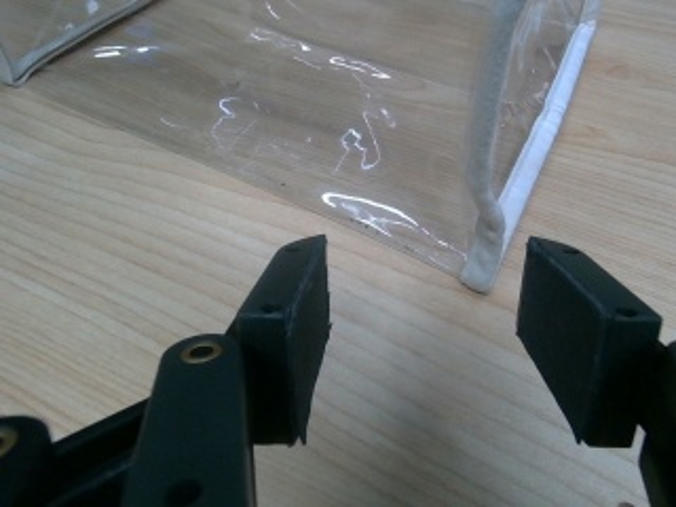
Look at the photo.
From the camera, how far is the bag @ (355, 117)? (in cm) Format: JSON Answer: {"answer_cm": 21.3}
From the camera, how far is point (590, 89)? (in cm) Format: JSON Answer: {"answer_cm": 22.2}
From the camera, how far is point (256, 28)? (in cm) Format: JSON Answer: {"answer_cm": 26.4}
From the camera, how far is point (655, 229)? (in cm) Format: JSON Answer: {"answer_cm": 16.6}
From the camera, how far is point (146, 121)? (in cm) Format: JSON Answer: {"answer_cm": 21.6}
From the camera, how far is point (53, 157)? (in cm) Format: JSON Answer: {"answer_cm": 20.3}
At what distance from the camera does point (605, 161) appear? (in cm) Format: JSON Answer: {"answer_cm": 19.0}
